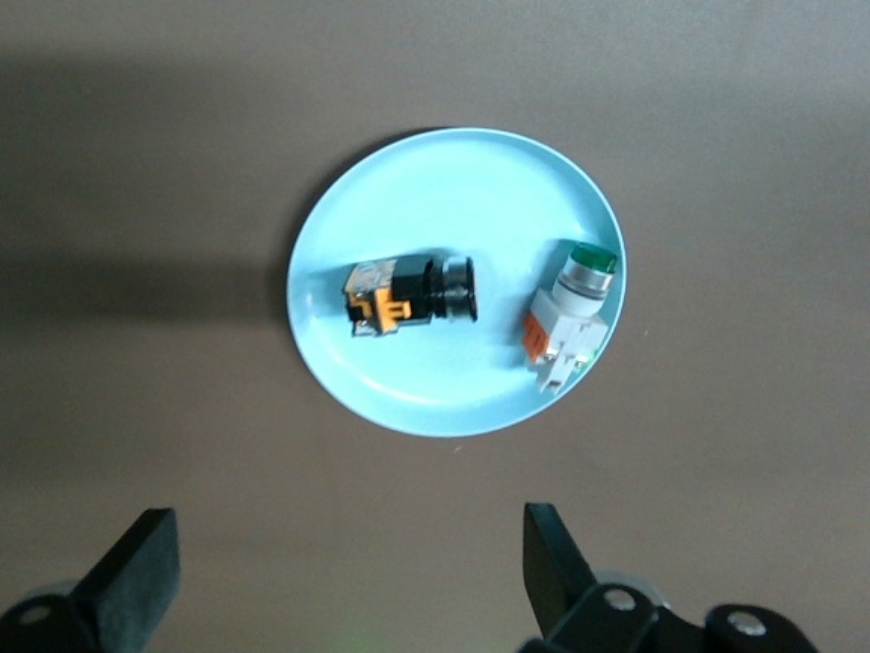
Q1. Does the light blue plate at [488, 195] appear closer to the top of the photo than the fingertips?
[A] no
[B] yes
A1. [B] yes

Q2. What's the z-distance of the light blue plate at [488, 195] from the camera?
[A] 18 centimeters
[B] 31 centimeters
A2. [B] 31 centimeters

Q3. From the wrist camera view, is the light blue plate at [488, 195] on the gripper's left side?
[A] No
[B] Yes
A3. [A] No

